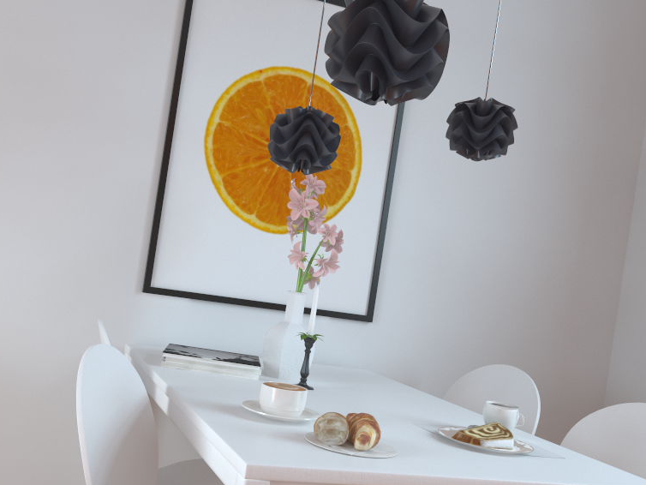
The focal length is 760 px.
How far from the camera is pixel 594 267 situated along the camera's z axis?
301cm

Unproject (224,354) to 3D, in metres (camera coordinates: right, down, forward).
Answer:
(-0.27, 0.31, 2.08)

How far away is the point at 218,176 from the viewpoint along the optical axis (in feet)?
7.92

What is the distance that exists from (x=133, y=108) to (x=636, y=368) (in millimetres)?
2052

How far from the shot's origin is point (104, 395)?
143 centimetres

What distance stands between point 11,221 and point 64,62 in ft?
1.65

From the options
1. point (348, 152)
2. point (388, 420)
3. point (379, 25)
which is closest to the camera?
point (388, 420)

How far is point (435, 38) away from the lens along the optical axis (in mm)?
1805

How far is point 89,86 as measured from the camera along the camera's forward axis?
226cm

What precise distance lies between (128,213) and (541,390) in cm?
167

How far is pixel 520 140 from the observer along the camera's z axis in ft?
9.41

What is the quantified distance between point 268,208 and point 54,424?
95cm

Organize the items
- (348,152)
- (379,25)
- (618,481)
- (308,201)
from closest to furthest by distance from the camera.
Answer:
(618,481) → (379,25) → (308,201) → (348,152)

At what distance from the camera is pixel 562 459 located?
156 centimetres

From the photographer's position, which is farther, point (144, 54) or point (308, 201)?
point (144, 54)

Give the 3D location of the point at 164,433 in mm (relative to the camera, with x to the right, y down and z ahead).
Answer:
(-503, 608, 2370)

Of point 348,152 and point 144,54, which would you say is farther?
point 348,152

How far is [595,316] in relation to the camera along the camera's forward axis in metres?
3.02

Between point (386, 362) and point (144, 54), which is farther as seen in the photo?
point (386, 362)

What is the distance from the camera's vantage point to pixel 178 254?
7.78 ft

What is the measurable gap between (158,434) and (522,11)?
197 cm

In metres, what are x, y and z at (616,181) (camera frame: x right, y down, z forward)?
(1.12, -0.23, 3.04)

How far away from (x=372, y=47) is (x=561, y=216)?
1.45 metres
